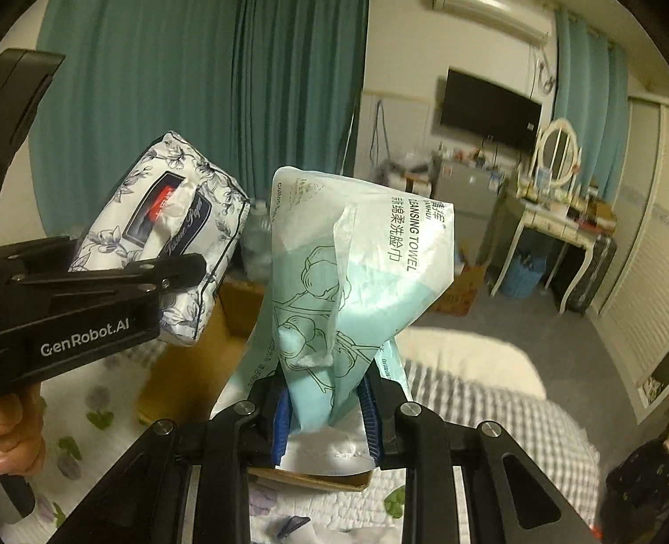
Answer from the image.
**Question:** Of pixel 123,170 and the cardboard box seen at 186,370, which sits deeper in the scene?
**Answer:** Pixel 123,170

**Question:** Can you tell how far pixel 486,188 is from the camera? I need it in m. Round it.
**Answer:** Roughly 1.41 m

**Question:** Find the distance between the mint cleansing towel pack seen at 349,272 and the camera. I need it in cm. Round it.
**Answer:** Roughly 9 cm

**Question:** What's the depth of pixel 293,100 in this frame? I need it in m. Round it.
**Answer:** Roughly 1.72 m

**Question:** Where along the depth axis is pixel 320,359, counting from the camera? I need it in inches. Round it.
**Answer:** Roughly 3 in

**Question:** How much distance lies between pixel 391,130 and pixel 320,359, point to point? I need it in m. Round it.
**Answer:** Roughly 1.94 m

